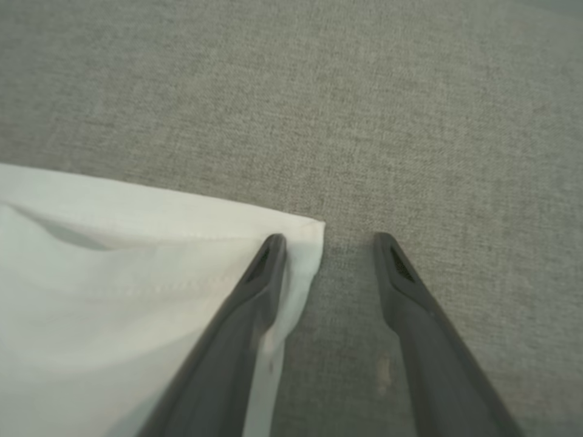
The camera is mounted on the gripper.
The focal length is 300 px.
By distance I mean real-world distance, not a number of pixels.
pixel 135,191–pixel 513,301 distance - 12.7 centimetres
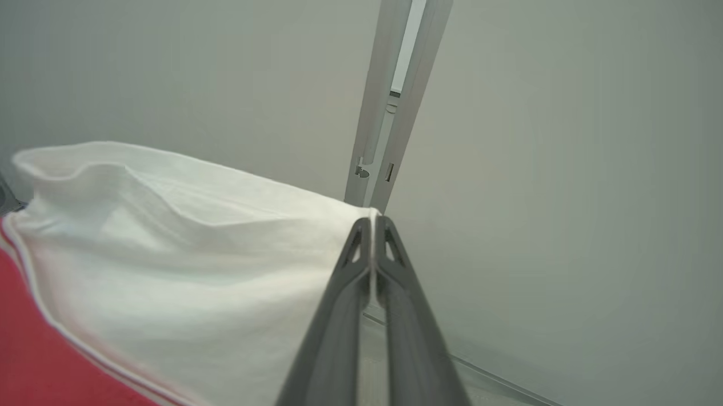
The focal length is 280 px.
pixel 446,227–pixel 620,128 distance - 28.9 centimetres
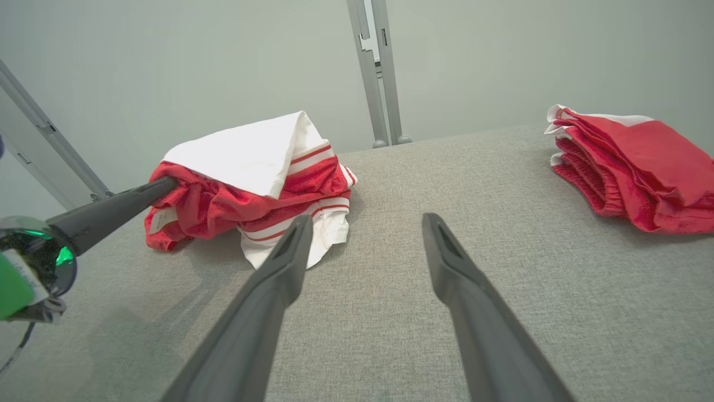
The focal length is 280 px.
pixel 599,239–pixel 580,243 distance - 1.6 centimetres
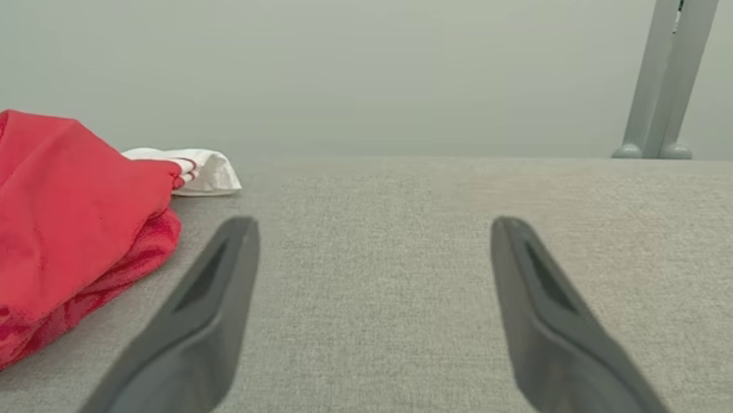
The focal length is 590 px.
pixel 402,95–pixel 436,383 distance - 55.2 centimetres
